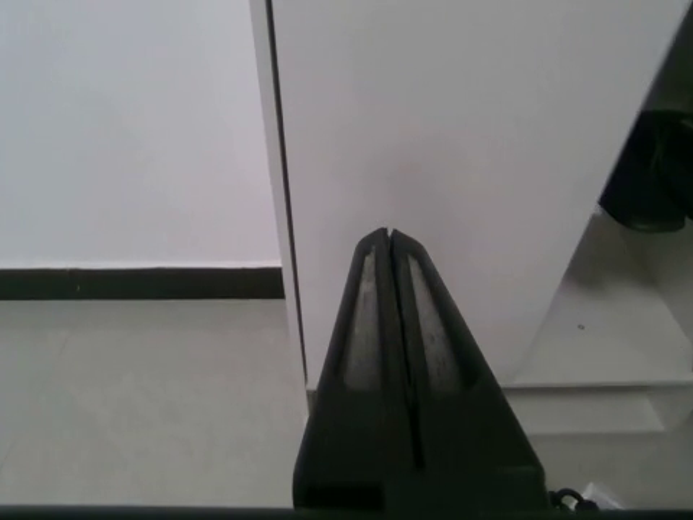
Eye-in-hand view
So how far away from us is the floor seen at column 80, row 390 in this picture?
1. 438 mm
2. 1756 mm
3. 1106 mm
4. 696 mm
4.
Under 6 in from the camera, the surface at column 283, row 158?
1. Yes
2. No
2.
